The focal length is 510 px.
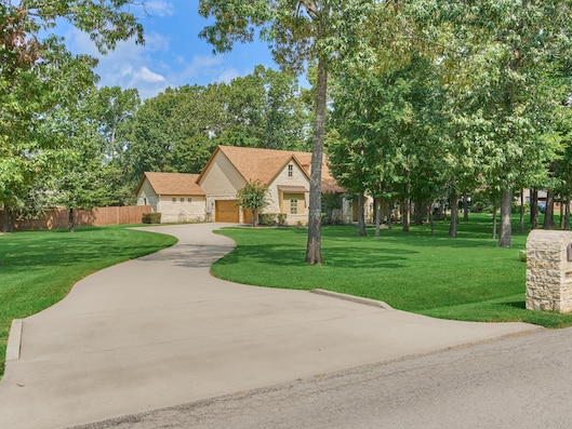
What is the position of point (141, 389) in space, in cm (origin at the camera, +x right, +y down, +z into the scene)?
(-151, 182, 524)

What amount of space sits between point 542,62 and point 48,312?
2236 centimetres

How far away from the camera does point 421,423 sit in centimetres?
438

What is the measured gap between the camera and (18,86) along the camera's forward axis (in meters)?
13.9

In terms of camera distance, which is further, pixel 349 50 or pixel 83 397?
pixel 349 50

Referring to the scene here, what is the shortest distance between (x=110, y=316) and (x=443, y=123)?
19.5 meters

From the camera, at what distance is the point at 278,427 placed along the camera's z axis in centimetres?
431

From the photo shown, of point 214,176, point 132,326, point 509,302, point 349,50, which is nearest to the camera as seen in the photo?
point 132,326

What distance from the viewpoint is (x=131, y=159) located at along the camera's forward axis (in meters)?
64.5

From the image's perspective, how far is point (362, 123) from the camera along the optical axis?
30.1 metres

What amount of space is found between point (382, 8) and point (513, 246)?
44.7 ft

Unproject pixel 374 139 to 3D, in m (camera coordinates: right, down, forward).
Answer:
(5.24, -4.41, 30.05)

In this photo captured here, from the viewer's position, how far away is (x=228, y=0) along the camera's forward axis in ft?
44.9

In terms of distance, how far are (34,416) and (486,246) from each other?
21714mm

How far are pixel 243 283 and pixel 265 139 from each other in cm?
6192

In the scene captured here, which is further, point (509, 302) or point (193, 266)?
point (193, 266)

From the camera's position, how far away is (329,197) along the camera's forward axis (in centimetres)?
4762

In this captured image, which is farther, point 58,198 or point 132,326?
point 58,198

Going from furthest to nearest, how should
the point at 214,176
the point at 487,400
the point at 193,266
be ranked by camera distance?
the point at 214,176
the point at 193,266
the point at 487,400

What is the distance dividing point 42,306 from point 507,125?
61.9ft

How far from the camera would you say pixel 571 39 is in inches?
830

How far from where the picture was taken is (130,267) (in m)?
15.4

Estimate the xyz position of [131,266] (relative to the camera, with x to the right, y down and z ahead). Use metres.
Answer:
(-4.81, 1.61, 15.67)
